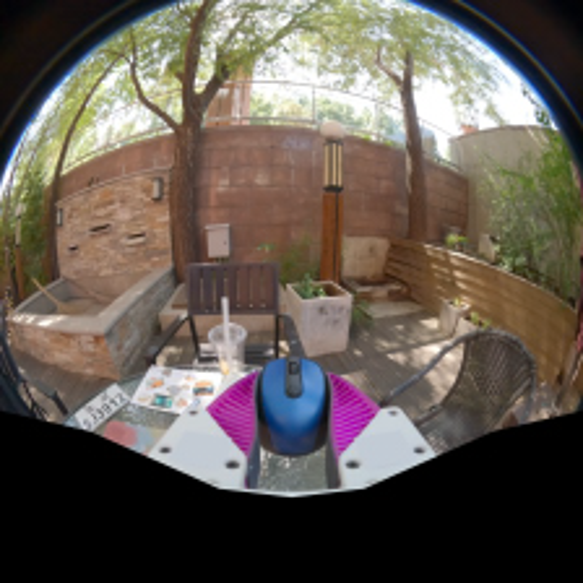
- Are the camera and the point at (118,191) separated by more than 150 centimetres? (Y/N)
= Y
- How far into the scene is the point at (435,199), counting from the camera, in centimeters? Leave out the unit.
= 365
- I'd like to know the distance between the point at (480,337) and the point at (391,337). In centimeters, please. Leave out the unit.
= 151
- What's the distance between the point at (344,326) and the point at (167,154), in centimeters? Leave out the unit.
= 324
- Tell me if the point at (344,326) is farther away than the point at (381,329). (Y/N)
= N
- Where along the depth axis is the point at (391,337), counting from the camera, in centimeters? Leave out the unit.
= 212
- Of the point at (167,154) and the point at (480,337), which lies nearer to the camera?
= point at (480,337)
